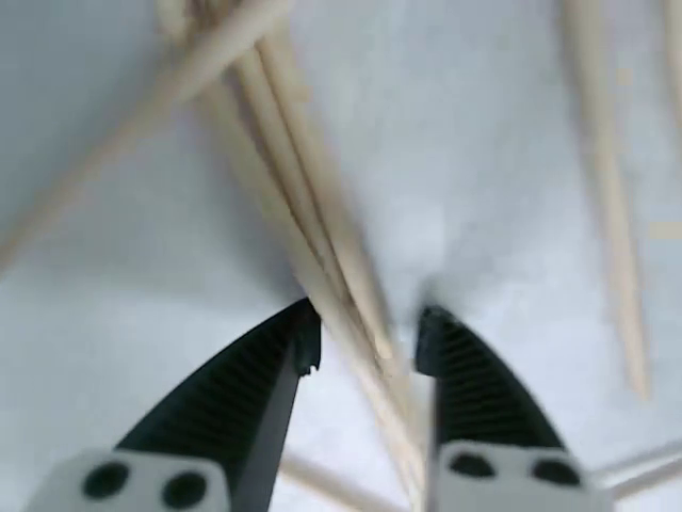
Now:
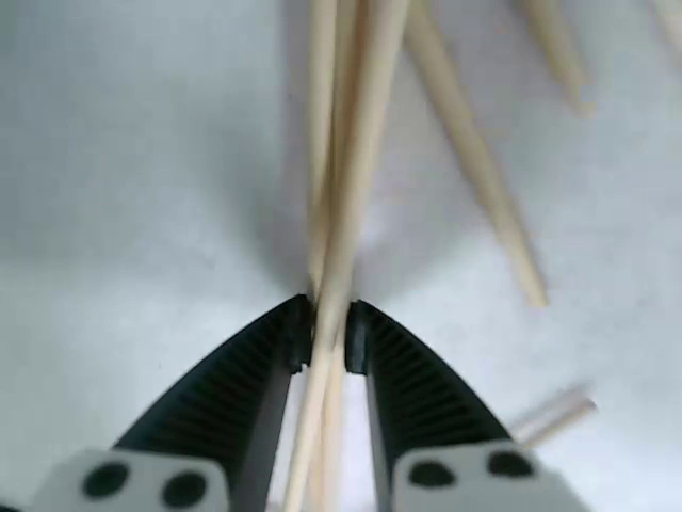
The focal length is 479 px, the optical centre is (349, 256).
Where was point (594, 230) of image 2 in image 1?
out of view
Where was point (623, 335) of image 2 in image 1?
out of view
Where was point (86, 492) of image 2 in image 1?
on the gripper
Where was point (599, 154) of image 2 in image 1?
out of view
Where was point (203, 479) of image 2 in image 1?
on the gripper
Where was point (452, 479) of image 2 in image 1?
on the gripper
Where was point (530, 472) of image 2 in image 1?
on the gripper
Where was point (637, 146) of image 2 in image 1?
out of view
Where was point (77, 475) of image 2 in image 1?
on the gripper
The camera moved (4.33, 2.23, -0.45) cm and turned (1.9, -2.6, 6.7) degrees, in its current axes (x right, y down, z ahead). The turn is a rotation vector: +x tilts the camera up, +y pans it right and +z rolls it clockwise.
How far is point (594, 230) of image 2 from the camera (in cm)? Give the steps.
Same point in image 1: out of view, so can't triangulate
Depth by eye ~ 11.3 cm
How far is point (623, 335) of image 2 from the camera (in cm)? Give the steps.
Same point in image 1: out of view, so can't triangulate
Depth by eye ~ 12.7 cm
